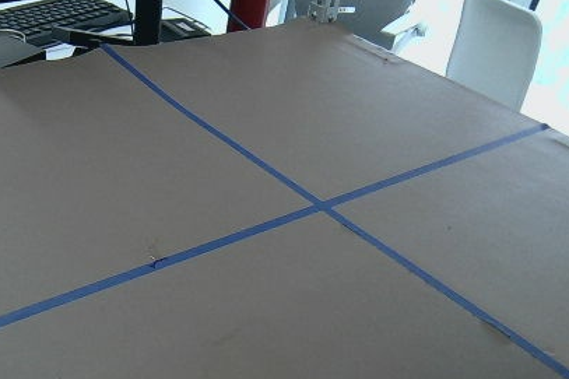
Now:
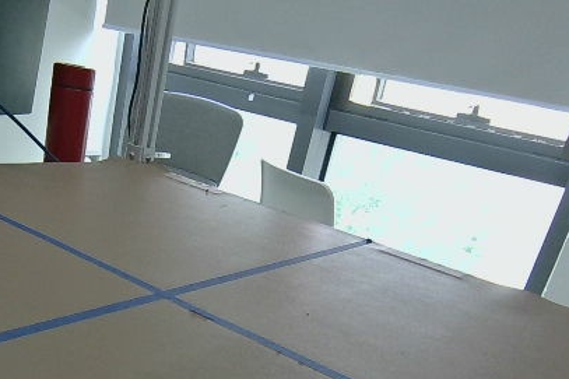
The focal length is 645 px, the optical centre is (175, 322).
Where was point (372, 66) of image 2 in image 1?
out of view
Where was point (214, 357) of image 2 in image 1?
[354, 274]
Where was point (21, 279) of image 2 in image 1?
[207, 190]
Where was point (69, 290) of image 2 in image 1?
[244, 202]
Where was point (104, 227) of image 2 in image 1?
[278, 122]
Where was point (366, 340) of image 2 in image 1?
[496, 258]
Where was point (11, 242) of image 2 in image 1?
[199, 147]
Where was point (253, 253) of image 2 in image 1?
[415, 150]
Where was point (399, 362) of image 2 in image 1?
[518, 284]
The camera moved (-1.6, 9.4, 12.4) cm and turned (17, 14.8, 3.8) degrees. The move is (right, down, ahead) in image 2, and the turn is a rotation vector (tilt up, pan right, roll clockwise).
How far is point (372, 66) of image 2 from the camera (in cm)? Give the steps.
Match in image 1: out of view, so can't triangulate
Depth by eye ≈ 171.5 cm
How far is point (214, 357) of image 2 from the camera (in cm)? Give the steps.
Match in image 1: (354, 274)
Lens distortion: small
Without the rotation = (354, 274) rotated by (-17, -14.8, -3.8) degrees = (187, 461)
Disparity in y = 461 - 357 = 104 px
Pixels from centre = 461 - 322 = 139 px
Depth = (focal length × move down - pixels from centre × move ahead) / disparity = (645 × 9.4 - 139 × 12.4) / 104 = (6063 - 1723.6) / 104 = 4339.4 / 104 = 41.7 cm
